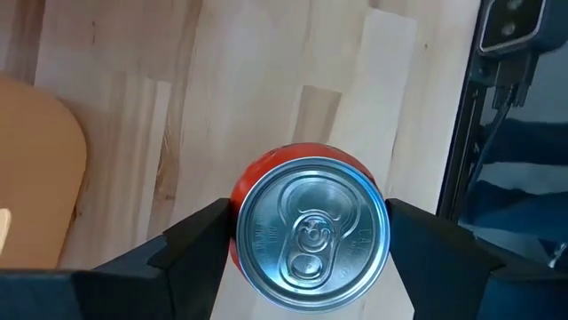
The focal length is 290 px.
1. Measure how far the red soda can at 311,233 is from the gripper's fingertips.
Approximately 1.5 centimetres.
